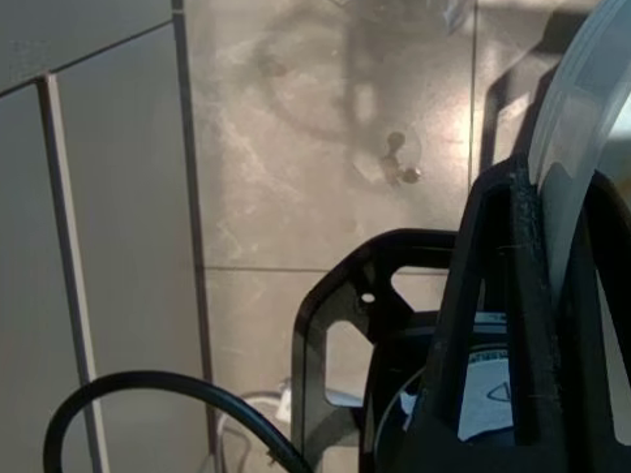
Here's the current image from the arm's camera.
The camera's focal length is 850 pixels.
distance from the surface at (352, 82) to the surface at (51, 123) is roughly 46.8 centimeters
distance from the tiled floor near (338, 127) to the surface at (258, 374) is roughly 40.9 centimeters
distance from the surface at (74, 173) to the surface at (187, 347) is roughly 39.9 centimeters
distance from the surface at (98, 147) to the surface at (218, 343) is roughly 52.8 centimeters
Of the surface at (218, 343) and the surface at (352, 82), the one farther from the camera is the surface at (218, 343).
Between the surface at (74, 173) and the tiled floor near (338, 127), the nearer to the camera turns out to be the surface at (74, 173).
Relative to the camera, the surface at (187, 347) sits at a depth of 113.1 centimeters.
Between the surface at (51, 123) and the surface at (258, 374), the lens is nearest to the surface at (51, 123).
